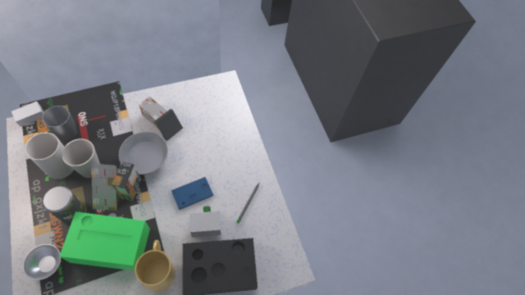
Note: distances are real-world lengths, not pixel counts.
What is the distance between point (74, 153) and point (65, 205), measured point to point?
18.5 centimeters.
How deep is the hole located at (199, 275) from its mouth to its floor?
3.2 centimeters.
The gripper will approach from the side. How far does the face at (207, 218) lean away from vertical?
90 deg.
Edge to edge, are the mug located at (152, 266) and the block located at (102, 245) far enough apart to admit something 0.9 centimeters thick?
Yes.
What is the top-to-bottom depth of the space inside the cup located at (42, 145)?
12.8 centimeters.
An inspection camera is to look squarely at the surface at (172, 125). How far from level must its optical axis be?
29 deg.
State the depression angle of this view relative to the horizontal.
61 deg.
